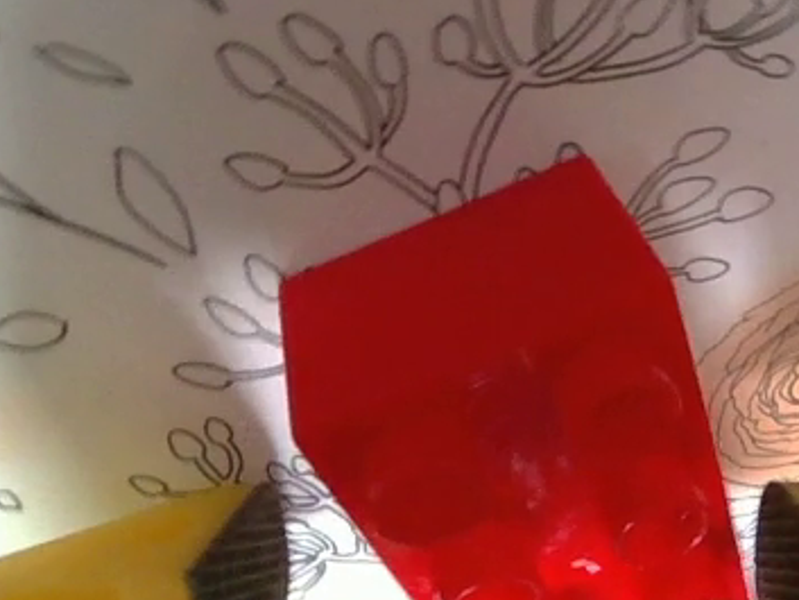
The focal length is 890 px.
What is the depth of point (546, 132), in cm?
8.0
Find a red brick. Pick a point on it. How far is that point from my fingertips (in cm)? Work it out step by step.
Where the fingertips would meet: at (520, 523), depth ≈ 9.4 cm
Red brick: at (496, 426), depth ≈ 6.9 cm
Forward = object depth - fingertip depth = 6.9 - 9.4 = -2.5 cm
Right of the fingertips ≈ -0.2 cm
Down from the fingertips ≈ -1.7 cm
Distance = √(forward² + right² + down²) = √((-2.5)² + (-0.2)² + (-1.7)²) = 3.0 cm
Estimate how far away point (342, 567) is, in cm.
10.5
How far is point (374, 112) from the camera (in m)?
0.075
